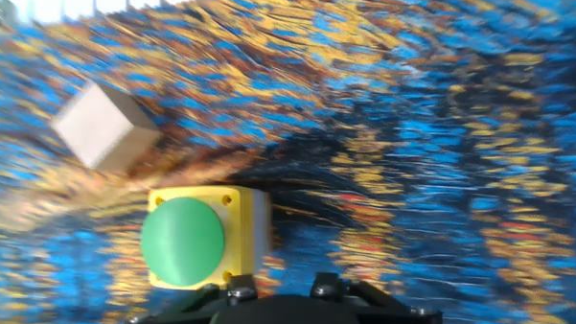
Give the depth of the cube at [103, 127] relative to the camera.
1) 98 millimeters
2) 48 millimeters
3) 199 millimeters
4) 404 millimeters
4
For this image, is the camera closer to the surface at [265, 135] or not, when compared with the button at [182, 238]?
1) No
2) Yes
1
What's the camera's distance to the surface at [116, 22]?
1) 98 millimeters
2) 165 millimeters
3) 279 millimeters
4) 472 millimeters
4
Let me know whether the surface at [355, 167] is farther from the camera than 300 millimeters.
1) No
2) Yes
2
